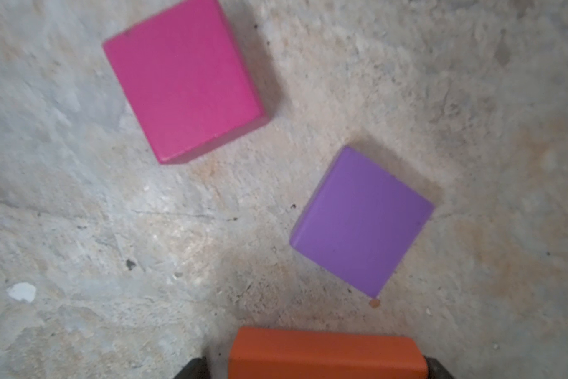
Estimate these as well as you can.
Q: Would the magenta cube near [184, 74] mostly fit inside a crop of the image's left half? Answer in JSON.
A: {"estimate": "yes"}
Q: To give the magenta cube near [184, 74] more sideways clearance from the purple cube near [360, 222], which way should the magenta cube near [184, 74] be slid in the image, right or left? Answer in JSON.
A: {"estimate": "left"}
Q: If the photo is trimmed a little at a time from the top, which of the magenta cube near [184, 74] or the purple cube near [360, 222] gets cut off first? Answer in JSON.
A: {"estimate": "the magenta cube"}
